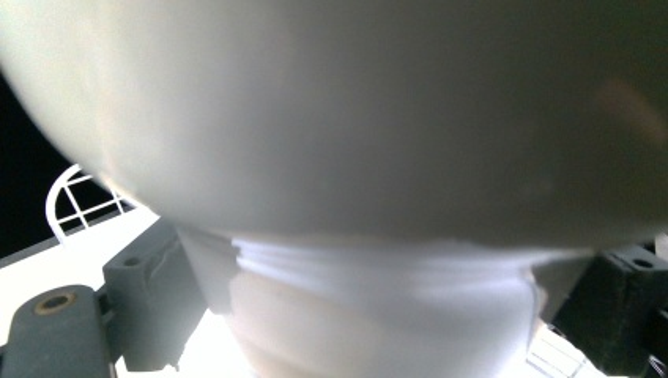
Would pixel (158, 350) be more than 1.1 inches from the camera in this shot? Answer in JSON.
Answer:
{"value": true}
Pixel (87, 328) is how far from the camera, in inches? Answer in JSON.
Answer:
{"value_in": 2.2}
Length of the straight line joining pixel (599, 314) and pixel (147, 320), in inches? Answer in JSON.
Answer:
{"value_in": 3.5}
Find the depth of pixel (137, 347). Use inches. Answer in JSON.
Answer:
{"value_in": 2.7}
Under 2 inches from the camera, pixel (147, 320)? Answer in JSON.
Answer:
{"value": false}
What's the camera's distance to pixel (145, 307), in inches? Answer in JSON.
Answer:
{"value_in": 2.6}
